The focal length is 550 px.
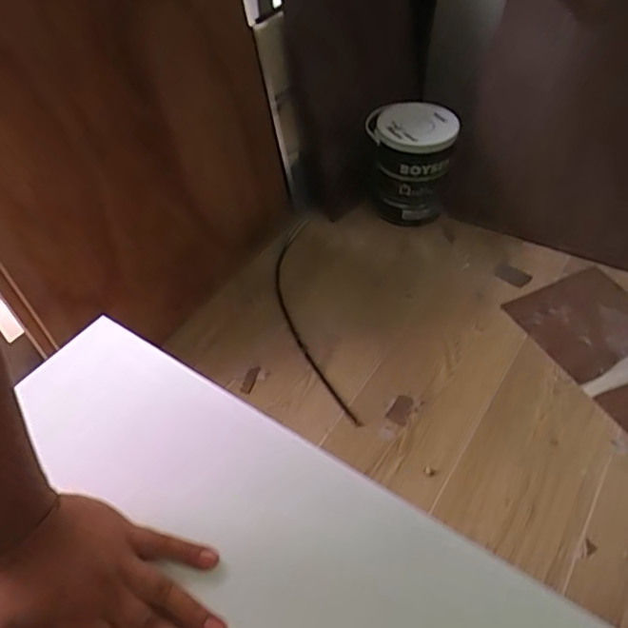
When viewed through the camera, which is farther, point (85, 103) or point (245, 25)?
point (245, 25)

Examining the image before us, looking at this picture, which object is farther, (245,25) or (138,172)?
(245,25)

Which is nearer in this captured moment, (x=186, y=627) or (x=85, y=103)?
(x=186, y=627)

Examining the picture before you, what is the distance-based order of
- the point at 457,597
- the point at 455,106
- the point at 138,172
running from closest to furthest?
the point at 457,597, the point at 138,172, the point at 455,106

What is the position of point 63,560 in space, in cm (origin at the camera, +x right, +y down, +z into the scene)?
(-16.3, 16.1, 36.1)

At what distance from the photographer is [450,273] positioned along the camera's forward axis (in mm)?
1174

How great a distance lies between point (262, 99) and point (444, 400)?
0.727 meters

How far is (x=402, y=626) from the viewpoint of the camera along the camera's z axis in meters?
0.380

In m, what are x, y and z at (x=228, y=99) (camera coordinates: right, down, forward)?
(-0.178, -0.448, 1.155)

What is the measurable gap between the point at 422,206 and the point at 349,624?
3.275 feet

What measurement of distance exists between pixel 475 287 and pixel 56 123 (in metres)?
0.808

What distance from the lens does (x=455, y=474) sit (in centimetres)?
86.4

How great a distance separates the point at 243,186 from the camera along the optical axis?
119.6 cm

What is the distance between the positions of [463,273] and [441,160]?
0.791 feet

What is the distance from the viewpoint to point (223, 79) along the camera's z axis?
3.719 feet

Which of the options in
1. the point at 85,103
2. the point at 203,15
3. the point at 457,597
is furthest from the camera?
the point at 203,15

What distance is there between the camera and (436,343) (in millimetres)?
1020

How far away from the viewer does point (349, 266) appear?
1248 millimetres

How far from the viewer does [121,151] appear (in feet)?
2.770

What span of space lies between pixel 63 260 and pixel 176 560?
0.590 meters

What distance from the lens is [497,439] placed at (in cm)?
88.8

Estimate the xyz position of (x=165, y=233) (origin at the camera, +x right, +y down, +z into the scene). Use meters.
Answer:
(-0.265, -0.143, 0.986)

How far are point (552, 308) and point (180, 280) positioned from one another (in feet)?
2.367
